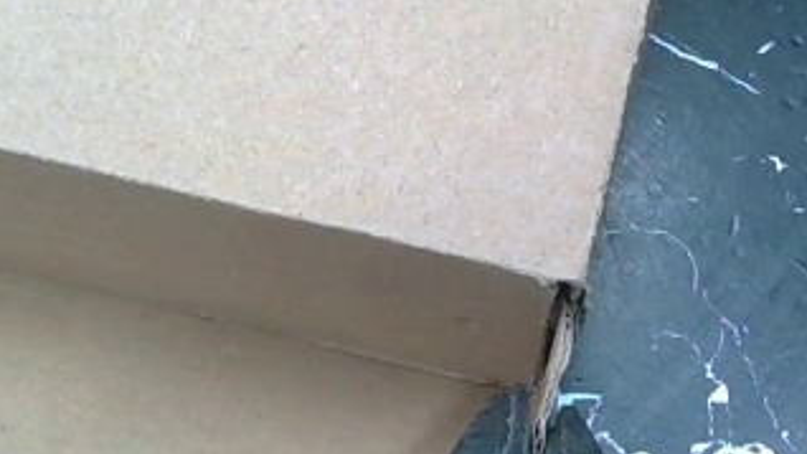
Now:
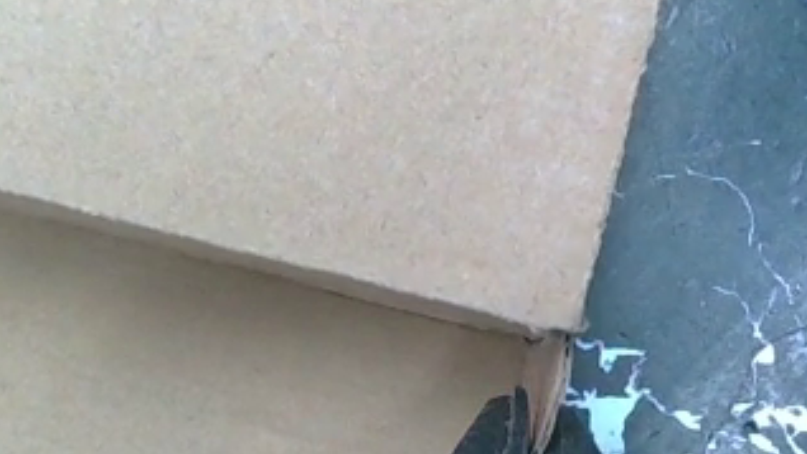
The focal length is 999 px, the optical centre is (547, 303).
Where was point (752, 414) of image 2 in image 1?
[712, 453]
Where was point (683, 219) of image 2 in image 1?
[630, 269]
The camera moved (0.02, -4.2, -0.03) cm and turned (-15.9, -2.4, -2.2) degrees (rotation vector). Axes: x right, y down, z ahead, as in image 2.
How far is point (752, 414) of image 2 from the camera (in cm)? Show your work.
Match in image 1: (712, 453)
Lens distortion: small
Without the rotation = (712, 453) rotated by (15.9, 2.4, 2.2) degrees = (754, 181)
Shift in y = 181 - 414 = -233 px
Pixels from centre = 181 - 303 = -122 px
Depth = (focal length * move down - pixels from centre * move ahead) / shift = (999 * (-4.2) - (-122) * (-0.03)) / (-233) = (-4195.8 - 3.66) / (-233) = -4199.46 / (-233) = 18.0 cm
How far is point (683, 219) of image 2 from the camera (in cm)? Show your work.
Match in image 1: (630, 269)
Lens distortion: small
Without the rotation = (630, 269) rotated by (15.9, 2.4, 2.2) degrees = (685, -15)
Shift in y = -15 - 219 = -234 px
Pixels from centre = -15 - 303 = -318 px
Depth = (focal length * move down - pixels from centre * move ahead) / shift = (999 * (-4.2) - (-318) * (-0.03)) / (-234) = (-4195.8 - 9.54) / (-234) = -4205.34 / (-234) = 18.0 cm
